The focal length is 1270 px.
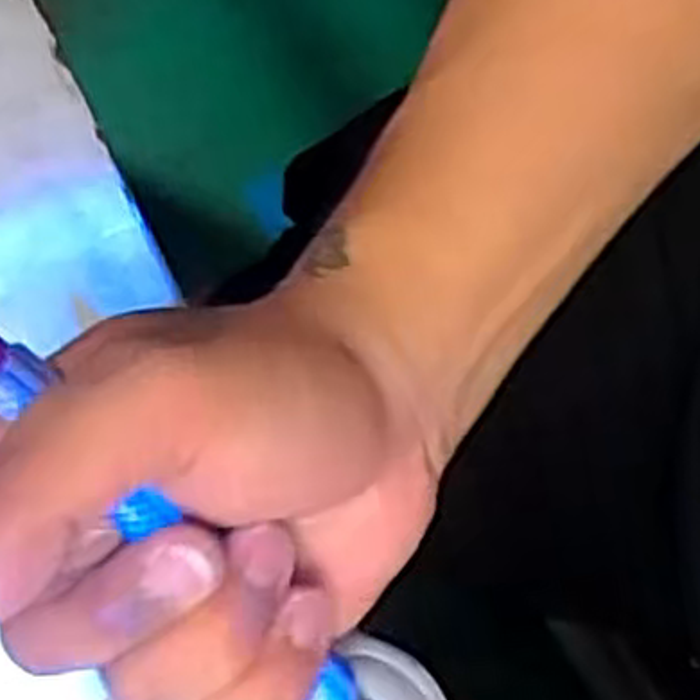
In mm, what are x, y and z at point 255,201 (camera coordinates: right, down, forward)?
(-95, -148, 1272)

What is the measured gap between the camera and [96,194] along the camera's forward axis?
43.5cm

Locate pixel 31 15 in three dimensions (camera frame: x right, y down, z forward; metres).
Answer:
(-0.114, -0.119, 0.450)

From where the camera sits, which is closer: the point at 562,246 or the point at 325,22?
the point at 562,246

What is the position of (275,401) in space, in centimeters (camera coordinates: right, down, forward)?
(-1.6, 1.1, 27.1)

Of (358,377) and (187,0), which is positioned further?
(187,0)

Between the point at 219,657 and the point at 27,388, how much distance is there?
0.236 ft

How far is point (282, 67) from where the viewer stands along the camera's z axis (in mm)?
1286

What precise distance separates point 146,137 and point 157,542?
1022mm

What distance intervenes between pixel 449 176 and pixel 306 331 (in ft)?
0.20

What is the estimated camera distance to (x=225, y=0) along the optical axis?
50.87 inches

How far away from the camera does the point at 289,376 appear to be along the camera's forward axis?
10.76 inches

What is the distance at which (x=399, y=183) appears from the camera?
313 millimetres

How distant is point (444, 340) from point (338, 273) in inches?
1.18

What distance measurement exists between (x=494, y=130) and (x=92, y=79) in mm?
996

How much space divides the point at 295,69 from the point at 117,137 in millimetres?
195

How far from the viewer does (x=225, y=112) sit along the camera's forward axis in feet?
4.17

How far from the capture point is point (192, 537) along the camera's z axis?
0.866 feet

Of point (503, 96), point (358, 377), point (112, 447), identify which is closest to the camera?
point (112, 447)

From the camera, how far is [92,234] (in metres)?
0.43

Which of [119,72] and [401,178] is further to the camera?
[119,72]

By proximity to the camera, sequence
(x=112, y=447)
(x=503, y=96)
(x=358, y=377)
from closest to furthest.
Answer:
(x=112, y=447) → (x=358, y=377) → (x=503, y=96)

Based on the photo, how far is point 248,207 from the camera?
127.0 cm
